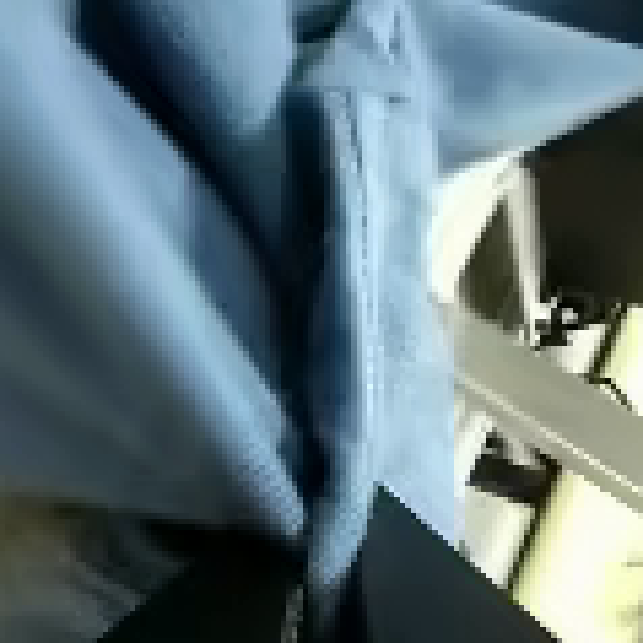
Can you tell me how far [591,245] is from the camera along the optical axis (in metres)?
0.696

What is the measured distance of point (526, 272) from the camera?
698 millimetres

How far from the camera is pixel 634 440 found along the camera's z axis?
0.508 metres

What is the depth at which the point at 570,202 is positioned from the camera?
67.6cm

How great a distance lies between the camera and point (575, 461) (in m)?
0.507

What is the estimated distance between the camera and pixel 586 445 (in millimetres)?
507

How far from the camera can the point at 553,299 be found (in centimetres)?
74.1
